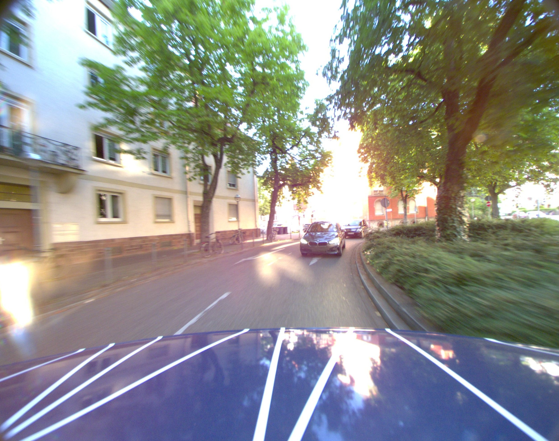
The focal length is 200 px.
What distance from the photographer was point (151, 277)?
22.4 ft

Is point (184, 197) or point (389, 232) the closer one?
point (389, 232)

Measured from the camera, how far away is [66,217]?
8.82m

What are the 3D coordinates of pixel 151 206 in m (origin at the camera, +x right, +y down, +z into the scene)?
(-7.70, -0.84, 12.50)

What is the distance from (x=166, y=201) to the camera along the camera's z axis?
1360 centimetres

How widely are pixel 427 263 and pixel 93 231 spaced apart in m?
12.9

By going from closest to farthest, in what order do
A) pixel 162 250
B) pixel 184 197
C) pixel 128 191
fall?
pixel 128 191, pixel 162 250, pixel 184 197

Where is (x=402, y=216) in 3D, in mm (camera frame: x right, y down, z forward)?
(20828, -586, 34048)

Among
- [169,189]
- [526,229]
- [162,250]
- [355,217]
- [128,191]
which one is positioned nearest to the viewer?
[526,229]

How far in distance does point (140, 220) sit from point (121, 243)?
62.0 inches

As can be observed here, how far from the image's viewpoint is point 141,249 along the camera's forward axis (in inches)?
460

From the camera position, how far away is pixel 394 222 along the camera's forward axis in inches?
1332

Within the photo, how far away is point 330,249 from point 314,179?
11.8 metres

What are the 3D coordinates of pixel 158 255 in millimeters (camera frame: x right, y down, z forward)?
(-6811, 1995, 11666)

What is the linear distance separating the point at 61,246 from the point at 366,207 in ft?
111

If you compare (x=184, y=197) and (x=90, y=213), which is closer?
(x=90, y=213)

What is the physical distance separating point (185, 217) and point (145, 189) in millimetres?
3205

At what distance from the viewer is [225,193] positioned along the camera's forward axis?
1829 centimetres

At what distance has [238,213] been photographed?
64.5ft

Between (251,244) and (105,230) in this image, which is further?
(251,244)

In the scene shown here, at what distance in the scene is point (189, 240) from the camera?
48.6 feet

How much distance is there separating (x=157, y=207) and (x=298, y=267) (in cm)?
1030

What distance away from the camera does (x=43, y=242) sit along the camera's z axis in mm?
8100
